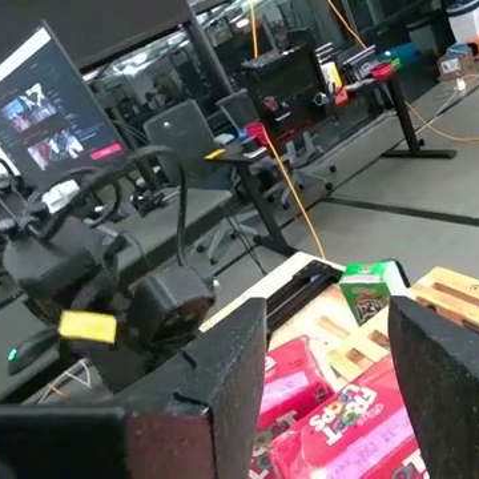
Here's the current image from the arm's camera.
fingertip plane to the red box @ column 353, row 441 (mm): 32
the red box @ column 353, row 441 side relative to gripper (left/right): right
